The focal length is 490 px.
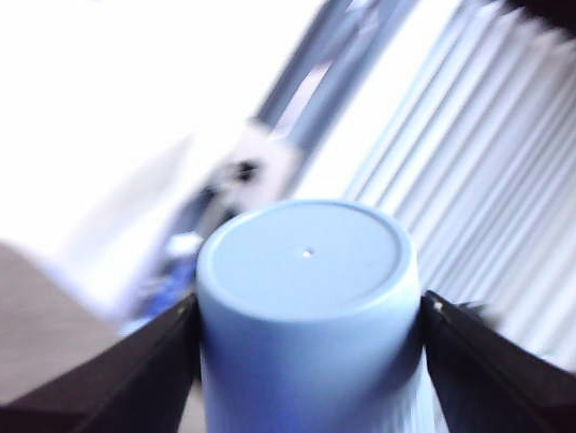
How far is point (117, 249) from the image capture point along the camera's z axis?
1279 mm

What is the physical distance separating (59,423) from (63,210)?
1048 millimetres

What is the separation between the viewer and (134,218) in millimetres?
1264

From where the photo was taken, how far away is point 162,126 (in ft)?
3.775

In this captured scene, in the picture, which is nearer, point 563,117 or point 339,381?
point 339,381

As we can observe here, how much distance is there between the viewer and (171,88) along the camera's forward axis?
3.625 ft

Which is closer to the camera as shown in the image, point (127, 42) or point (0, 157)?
point (0, 157)

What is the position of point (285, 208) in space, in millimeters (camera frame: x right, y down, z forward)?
(-1, -2, 134)

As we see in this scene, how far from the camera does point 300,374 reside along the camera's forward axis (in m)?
0.105

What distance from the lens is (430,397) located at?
13.0 centimetres

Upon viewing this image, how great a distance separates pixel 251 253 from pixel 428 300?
4.6 cm

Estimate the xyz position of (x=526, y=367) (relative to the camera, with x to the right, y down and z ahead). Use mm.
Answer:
(43, 28, 88)

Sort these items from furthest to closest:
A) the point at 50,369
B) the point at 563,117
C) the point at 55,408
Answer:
the point at 563,117 → the point at 50,369 → the point at 55,408

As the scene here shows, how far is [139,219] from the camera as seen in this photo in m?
1.288

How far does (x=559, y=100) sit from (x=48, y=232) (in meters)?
2.897

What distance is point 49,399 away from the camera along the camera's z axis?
8.2 centimetres

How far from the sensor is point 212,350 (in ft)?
0.384

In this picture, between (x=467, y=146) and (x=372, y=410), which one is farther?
(x=467, y=146)

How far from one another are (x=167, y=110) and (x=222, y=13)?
0.258 m

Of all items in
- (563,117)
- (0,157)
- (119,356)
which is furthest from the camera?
(563,117)

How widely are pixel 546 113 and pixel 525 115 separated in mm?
121

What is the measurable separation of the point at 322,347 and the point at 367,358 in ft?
0.036

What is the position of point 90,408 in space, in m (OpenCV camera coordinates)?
(-0.031, 0.030, 0.080)
